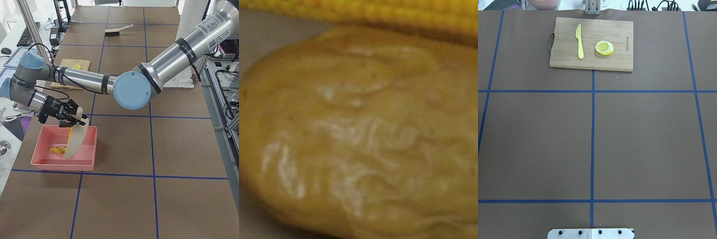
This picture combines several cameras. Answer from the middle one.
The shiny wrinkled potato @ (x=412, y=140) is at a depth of 11cm.
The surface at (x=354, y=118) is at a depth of 11cm.
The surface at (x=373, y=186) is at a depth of 11cm.
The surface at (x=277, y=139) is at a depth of 12cm.
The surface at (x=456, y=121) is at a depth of 11cm.
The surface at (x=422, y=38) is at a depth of 13cm.
